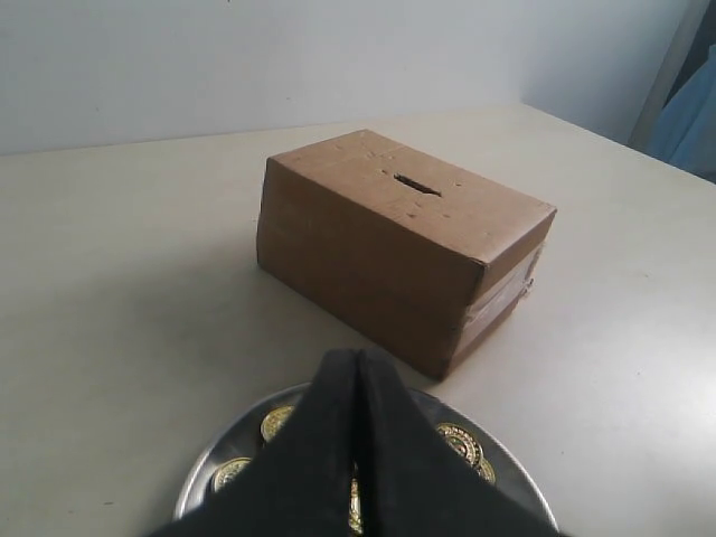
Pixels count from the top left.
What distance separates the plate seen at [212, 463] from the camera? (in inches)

around 11.8 in

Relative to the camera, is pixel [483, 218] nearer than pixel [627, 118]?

yes

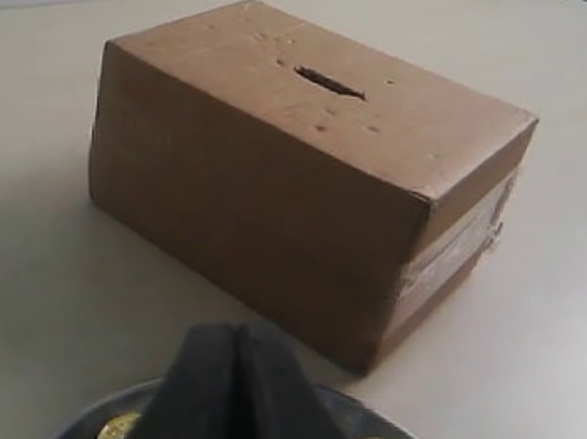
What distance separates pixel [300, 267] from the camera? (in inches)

around 15.9 in

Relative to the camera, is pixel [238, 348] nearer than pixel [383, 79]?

yes

